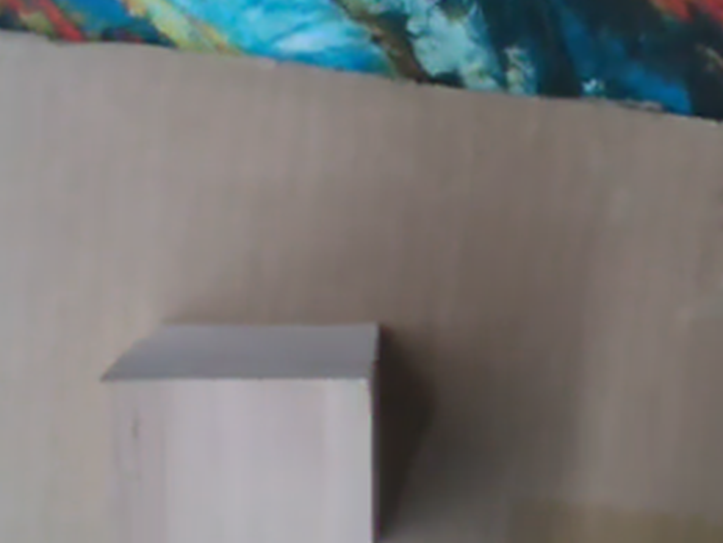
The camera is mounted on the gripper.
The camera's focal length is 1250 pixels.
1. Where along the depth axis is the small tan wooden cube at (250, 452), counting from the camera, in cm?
27.4 centimetres from the camera.
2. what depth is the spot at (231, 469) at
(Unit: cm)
I'd say 27.5 centimetres.
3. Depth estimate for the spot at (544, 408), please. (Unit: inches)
Around 13.0 inches.
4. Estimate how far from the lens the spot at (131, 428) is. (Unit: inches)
I'd estimate 10.8 inches.
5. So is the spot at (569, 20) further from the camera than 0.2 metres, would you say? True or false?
True
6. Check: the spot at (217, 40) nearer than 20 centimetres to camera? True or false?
False
